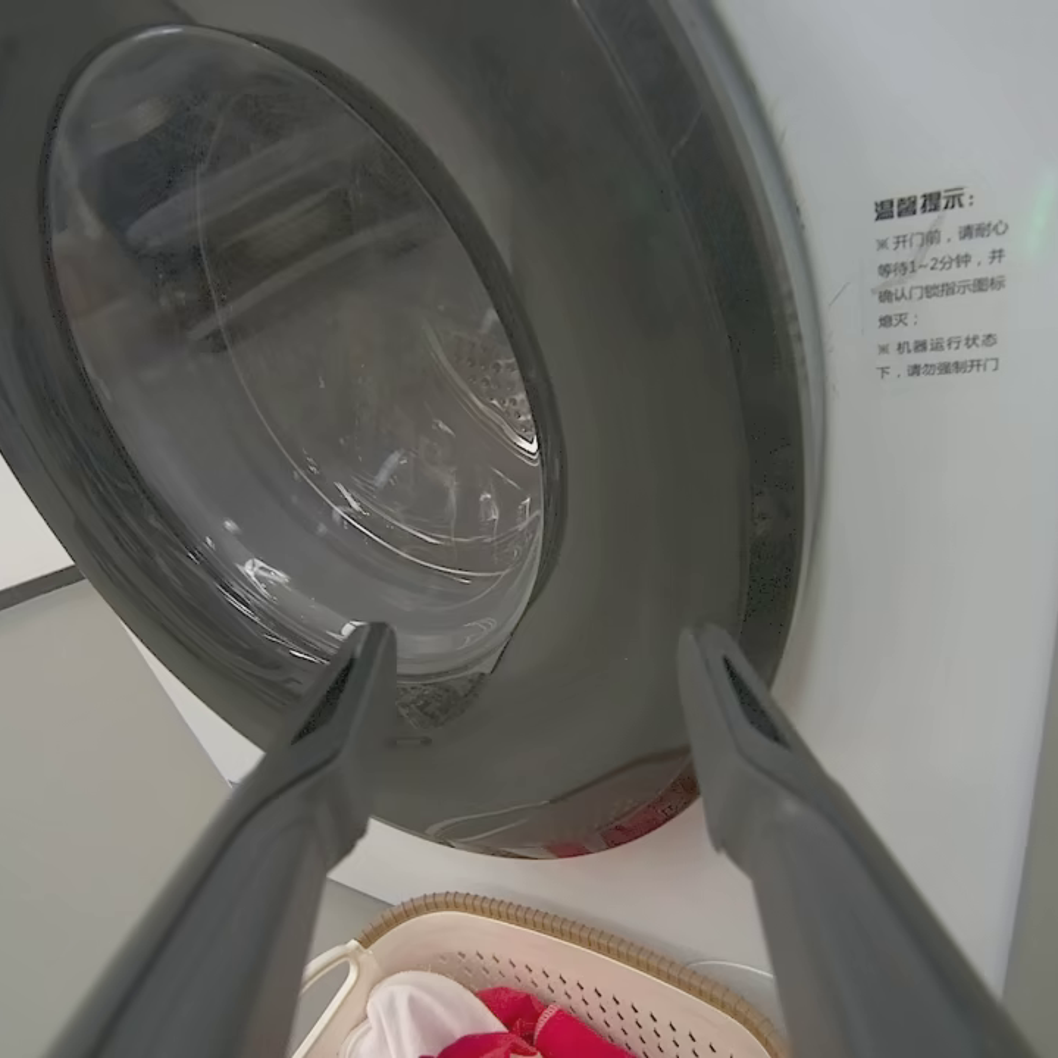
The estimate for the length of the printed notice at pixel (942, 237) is 5.1 cm.
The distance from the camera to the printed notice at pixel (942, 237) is 18.1 cm.
